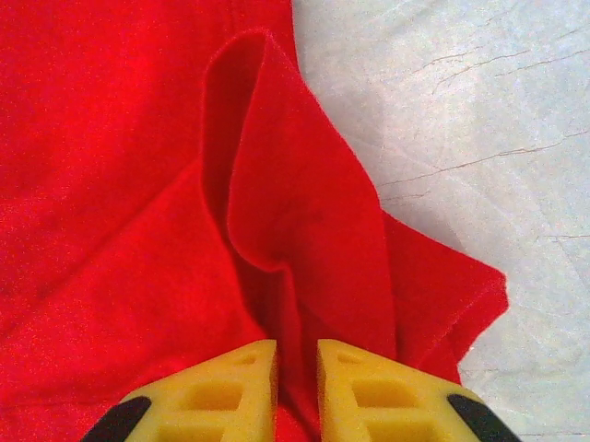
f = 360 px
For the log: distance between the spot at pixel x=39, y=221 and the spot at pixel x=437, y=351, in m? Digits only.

0.148

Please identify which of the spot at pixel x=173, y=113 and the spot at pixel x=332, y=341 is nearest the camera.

spot at pixel x=332, y=341

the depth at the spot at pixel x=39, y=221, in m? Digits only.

0.132

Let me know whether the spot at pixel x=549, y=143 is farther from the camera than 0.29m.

No

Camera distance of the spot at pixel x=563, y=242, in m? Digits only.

0.129

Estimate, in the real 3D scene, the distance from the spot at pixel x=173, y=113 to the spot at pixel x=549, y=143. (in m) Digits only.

0.129

